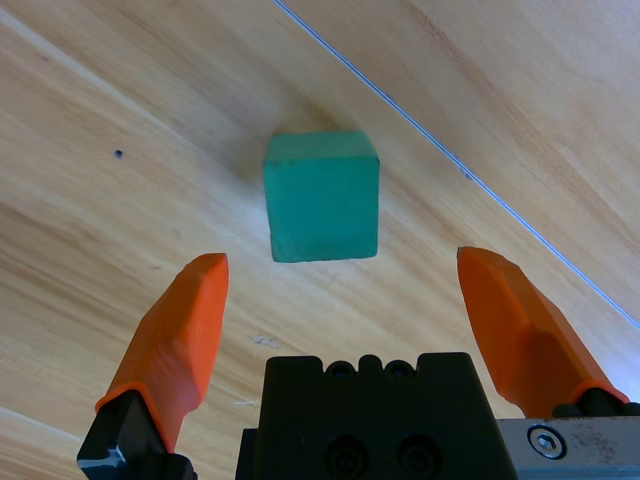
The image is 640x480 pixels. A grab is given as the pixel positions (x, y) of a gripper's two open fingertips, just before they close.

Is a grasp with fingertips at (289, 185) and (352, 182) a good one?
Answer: No

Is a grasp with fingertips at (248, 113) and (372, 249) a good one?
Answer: Yes

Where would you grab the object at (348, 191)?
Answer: [[247, 187], [395, 181]]

